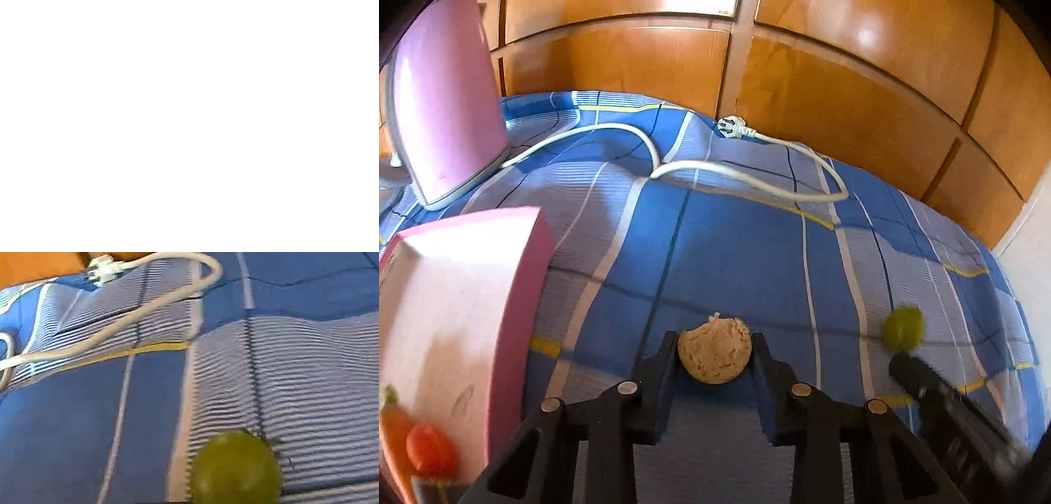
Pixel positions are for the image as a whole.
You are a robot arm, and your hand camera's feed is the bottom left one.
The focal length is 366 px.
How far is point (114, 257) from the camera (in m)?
0.333
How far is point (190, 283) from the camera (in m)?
0.251
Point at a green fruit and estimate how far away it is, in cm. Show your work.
Location: (236, 477)
Opposite edges: (189, 481), (283, 474)
Span in pixels = √((283 − 189)² + (481 − 474)²) = 94 px
Physical span ≈ 3.3 cm
Distance = focal length × physical span / span in pixels = 366 × 3.3 / 94 = 12.8 cm
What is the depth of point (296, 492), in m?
0.137
